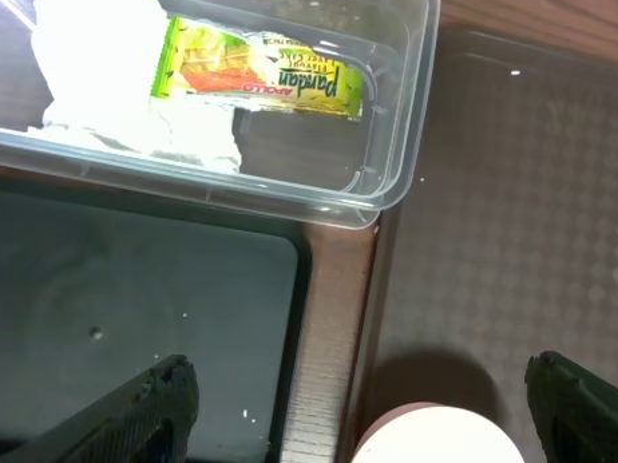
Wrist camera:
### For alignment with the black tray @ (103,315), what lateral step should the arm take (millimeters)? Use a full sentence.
Lining my fingers up with the black tray @ (103,315) takes a sideways move of 172mm to the left.

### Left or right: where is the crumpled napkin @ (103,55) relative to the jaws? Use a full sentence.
To reach the crumpled napkin @ (103,55), the hand has to go left.

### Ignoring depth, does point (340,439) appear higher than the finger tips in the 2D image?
No.

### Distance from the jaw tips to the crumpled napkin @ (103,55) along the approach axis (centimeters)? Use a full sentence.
Ignoring sideways offset, the crumpled napkin @ (103,55) is ahead of the fingertips along the gripper's pointing direction by 21.9cm.

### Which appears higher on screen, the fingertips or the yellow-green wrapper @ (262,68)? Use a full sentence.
In the photo, the yellow-green wrapper @ (262,68) appears higher than the fingertips.

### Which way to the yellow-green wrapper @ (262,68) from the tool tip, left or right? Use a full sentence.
The lateral correction needed for the yellow-green wrapper @ (262,68) is to the left.

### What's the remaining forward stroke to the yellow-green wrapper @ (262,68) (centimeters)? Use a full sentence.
Only counting the approach direction, the yellow-green wrapper @ (262,68) is forward of the fingertip plane by 24.3cm.

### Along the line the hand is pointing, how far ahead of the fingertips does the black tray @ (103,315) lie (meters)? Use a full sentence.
The fingertips would draw even with the black tray @ (103,315) after a forward move of 0.163m.

